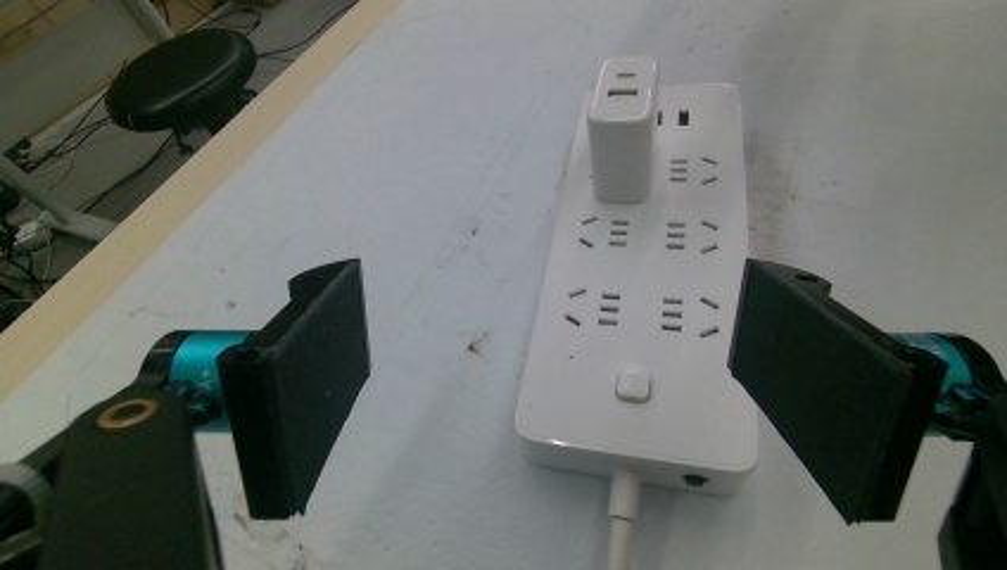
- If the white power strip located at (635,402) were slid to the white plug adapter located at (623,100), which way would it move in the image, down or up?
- Up
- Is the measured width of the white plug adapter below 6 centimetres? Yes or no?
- Yes
